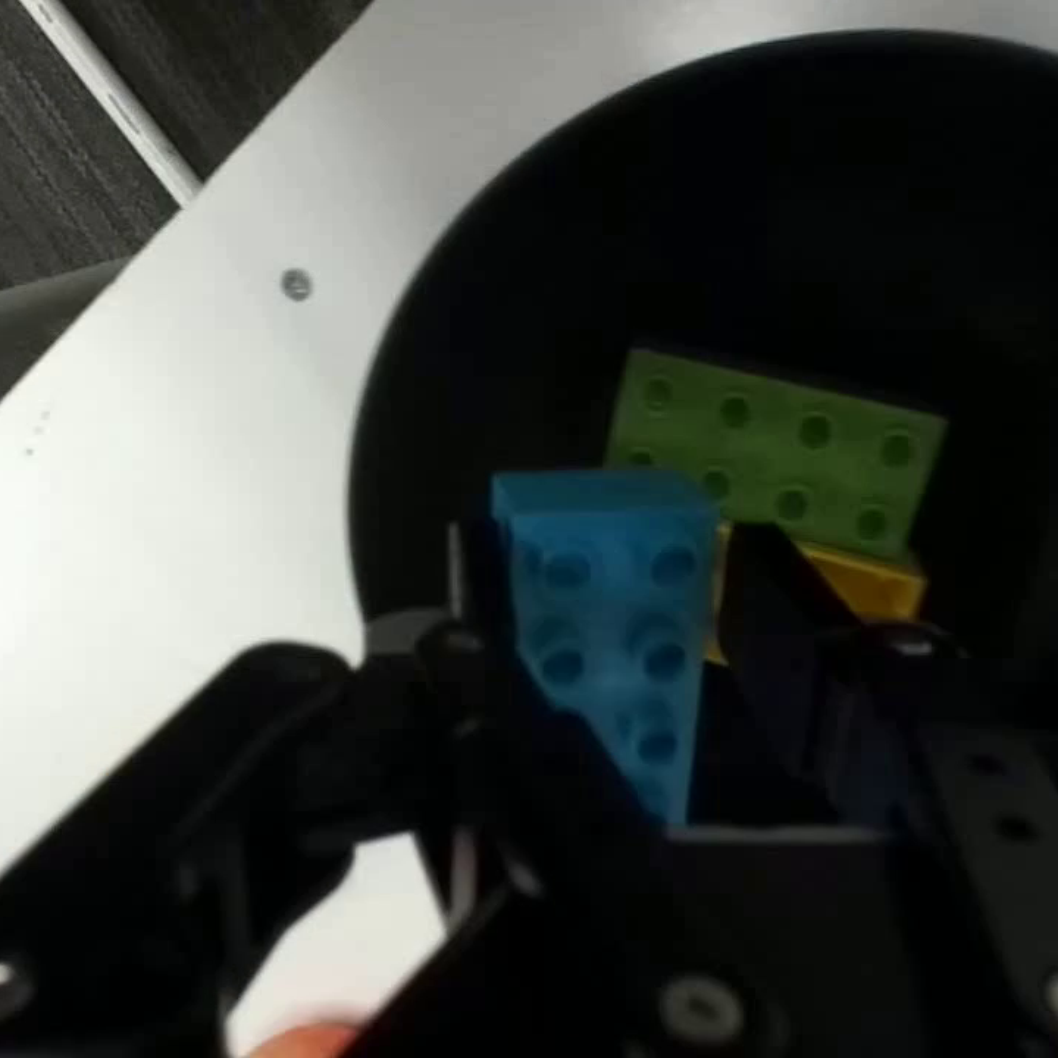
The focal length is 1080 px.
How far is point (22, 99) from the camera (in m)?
1.173
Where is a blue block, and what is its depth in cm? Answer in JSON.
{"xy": [613, 588], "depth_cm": 16.3}
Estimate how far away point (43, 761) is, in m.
0.350
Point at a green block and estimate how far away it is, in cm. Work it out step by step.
Location: (782, 447)
Edge pixels: (613, 417), (923, 494)
Span in the image = sqrt((923 - 613)**2 + (494 - 417)**2) = 319 px
Physical span ~ 6.4 cm
Depth = focal length * physical span / span in the image = 1080 * 6.4 / 319 = 21.7 cm
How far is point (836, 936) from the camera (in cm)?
8.5
